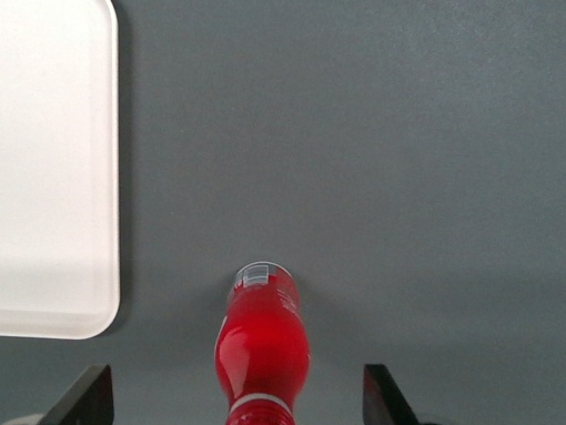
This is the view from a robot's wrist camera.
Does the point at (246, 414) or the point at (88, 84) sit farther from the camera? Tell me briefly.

Probably the point at (88, 84).

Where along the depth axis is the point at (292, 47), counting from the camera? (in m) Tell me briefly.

I'd say 0.299 m.

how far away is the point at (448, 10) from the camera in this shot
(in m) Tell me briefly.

The depth is 0.299 m.

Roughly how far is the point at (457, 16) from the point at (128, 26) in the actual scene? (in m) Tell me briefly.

The distance is about 0.225 m.

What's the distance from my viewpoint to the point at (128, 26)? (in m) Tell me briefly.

About 0.291 m.

